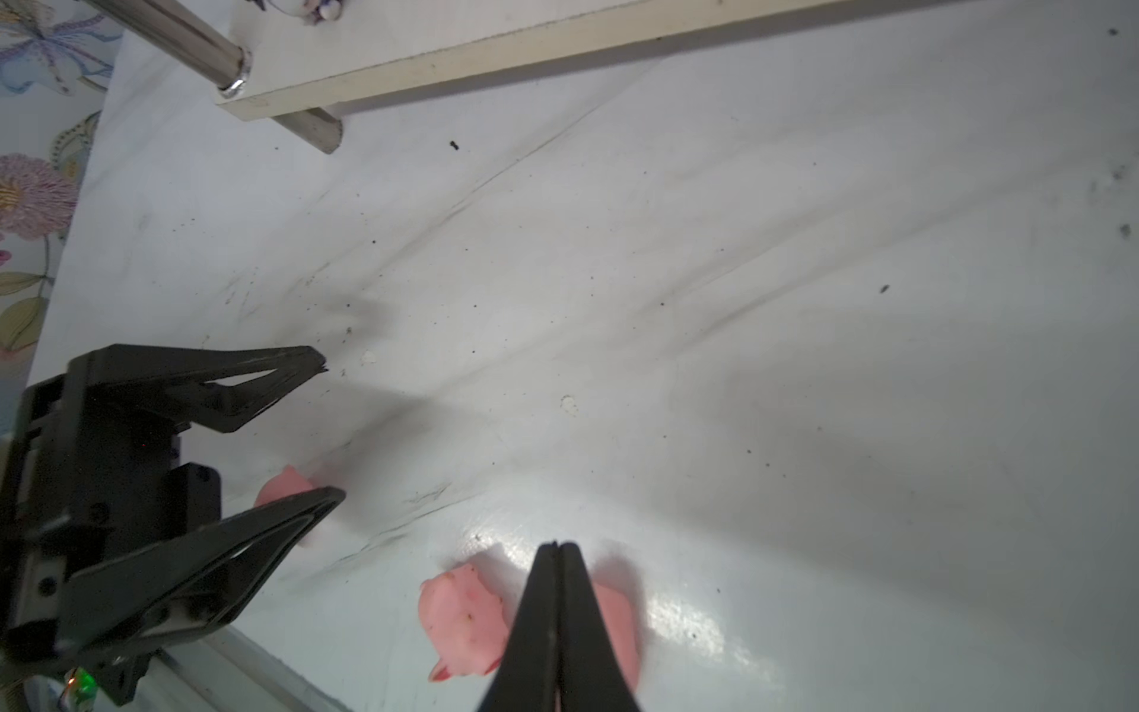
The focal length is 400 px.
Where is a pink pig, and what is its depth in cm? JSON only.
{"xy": [460, 609], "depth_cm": 17.0}
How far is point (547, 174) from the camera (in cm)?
21.8
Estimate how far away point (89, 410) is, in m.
0.158
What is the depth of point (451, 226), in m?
0.240
